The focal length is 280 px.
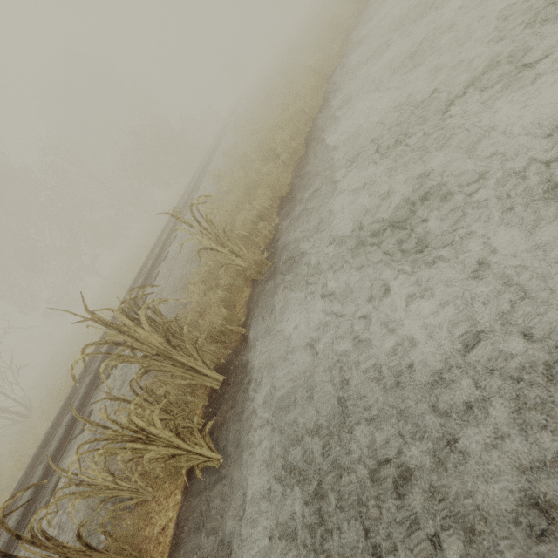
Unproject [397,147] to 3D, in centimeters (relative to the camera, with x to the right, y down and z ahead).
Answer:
(174, -193, 411)

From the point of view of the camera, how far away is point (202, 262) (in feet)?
20.6

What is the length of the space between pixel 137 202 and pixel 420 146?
2487 centimetres

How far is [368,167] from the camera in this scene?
4379 mm

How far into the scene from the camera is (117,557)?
255cm

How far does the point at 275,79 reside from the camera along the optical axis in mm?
16641

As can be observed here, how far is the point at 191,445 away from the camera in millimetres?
2814

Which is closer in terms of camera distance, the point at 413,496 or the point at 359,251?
the point at 413,496

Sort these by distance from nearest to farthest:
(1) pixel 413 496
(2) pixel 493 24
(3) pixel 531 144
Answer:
(1) pixel 413 496, (3) pixel 531 144, (2) pixel 493 24

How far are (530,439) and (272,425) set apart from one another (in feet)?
6.80

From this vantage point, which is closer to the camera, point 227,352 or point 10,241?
point 227,352

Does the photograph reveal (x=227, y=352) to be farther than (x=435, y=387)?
Yes

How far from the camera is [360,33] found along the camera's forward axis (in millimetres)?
9672

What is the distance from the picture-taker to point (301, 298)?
372cm

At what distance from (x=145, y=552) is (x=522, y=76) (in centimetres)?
659

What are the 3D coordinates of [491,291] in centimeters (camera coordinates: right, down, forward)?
(161, 10, 212)

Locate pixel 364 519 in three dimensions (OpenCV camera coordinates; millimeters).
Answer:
(574, 1622, 1884)

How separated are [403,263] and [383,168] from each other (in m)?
1.92

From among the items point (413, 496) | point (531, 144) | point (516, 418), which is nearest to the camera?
point (516, 418)

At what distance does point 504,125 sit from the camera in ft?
9.61

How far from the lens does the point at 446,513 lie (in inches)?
63.9

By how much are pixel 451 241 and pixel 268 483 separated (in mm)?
2808
